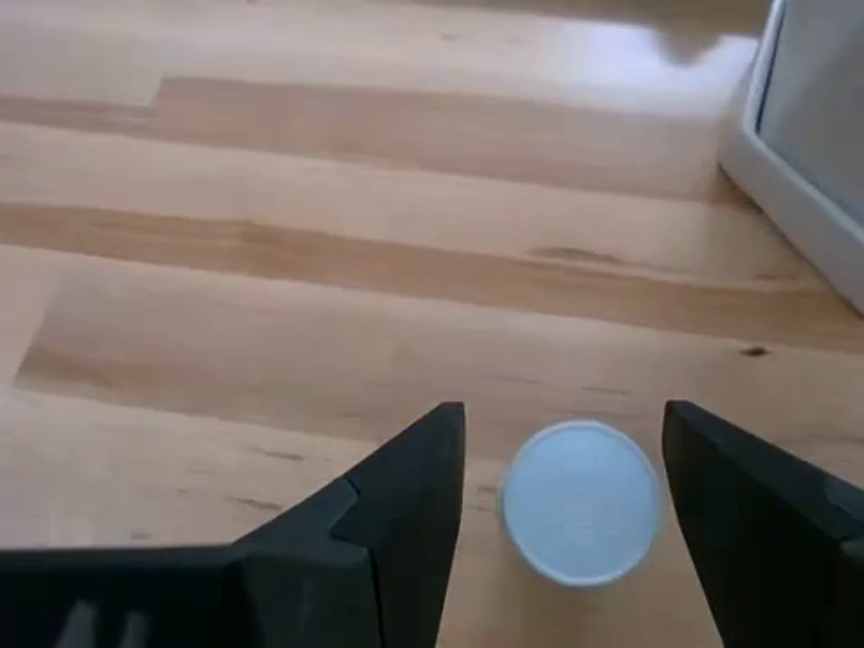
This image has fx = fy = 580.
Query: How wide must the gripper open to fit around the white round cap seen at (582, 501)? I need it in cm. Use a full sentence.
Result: A gripper closing on the white round cap seen at (582, 501) needs an opening of about 2.6cm.
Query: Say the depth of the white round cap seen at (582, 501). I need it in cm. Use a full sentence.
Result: The white round cap seen at (582, 501) sits 9.5cm from the camera.
